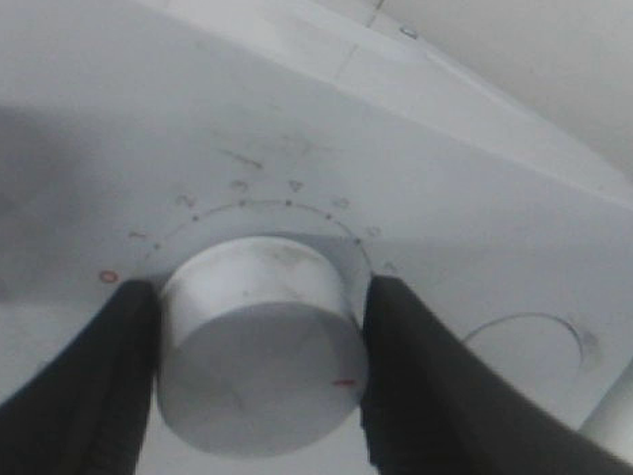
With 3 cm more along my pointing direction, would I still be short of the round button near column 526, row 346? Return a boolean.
False
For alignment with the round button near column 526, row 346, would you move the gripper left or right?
Right
